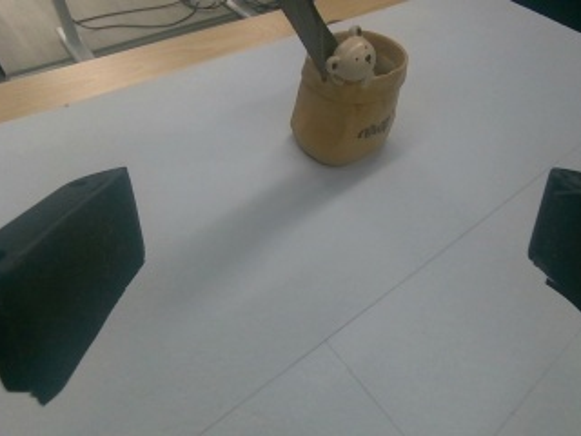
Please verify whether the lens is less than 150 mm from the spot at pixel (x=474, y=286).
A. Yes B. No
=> B
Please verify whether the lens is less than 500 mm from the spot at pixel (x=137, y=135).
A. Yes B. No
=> A
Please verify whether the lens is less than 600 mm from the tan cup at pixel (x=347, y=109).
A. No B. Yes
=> B
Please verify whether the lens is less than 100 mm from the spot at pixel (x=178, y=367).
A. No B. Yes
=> A
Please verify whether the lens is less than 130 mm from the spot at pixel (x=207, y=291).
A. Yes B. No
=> B
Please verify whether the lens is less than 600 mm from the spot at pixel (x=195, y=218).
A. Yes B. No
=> A
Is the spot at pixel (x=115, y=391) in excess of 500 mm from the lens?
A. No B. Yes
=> A
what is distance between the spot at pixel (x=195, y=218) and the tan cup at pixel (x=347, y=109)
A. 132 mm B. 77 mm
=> A
